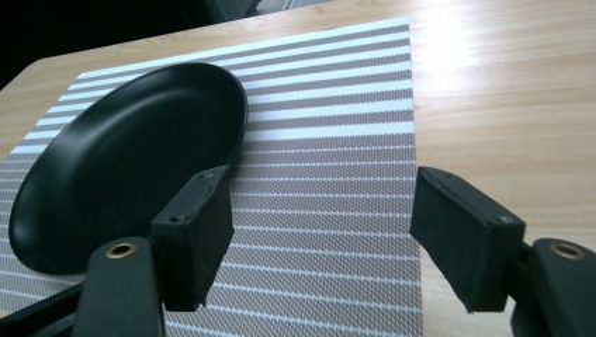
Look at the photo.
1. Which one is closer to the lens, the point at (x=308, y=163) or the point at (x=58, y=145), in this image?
The point at (x=308, y=163).
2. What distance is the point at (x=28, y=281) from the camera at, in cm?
23.2 centimetres.
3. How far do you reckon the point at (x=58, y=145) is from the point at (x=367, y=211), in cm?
29.3 centimetres.
